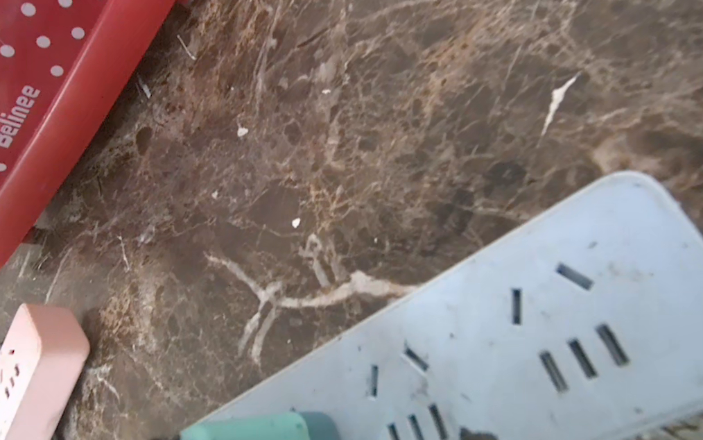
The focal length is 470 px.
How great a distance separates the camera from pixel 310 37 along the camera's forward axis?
0.202m

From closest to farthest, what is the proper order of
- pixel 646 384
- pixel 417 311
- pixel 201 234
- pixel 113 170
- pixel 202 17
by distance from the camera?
pixel 646 384 → pixel 417 311 → pixel 201 234 → pixel 202 17 → pixel 113 170

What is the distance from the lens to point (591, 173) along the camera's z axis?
132 mm

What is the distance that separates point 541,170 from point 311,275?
0.089m

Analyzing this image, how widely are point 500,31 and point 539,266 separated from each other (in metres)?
0.079

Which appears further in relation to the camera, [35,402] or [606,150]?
[35,402]

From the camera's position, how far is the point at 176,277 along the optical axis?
0.228m

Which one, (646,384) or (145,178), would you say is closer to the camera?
(646,384)

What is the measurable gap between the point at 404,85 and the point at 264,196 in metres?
0.075

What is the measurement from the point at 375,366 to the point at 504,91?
0.088 meters

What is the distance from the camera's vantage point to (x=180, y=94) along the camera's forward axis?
0.252 m

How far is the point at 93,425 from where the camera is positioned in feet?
0.812

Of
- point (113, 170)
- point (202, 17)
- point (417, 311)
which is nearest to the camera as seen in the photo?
point (417, 311)

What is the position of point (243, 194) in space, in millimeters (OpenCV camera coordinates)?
(-50, -11, 210)

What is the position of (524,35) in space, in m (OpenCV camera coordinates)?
(0.054, -0.055, 0.148)

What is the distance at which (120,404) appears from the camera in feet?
0.777

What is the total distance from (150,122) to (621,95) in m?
0.235

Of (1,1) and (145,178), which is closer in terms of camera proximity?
(1,1)

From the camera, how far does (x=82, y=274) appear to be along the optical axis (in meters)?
0.280

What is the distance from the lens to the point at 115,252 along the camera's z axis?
26.3 centimetres

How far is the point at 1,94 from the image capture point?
23.4cm

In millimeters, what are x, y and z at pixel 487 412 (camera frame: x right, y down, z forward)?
(32, 42, 115)

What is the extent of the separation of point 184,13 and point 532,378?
25.3 centimetres
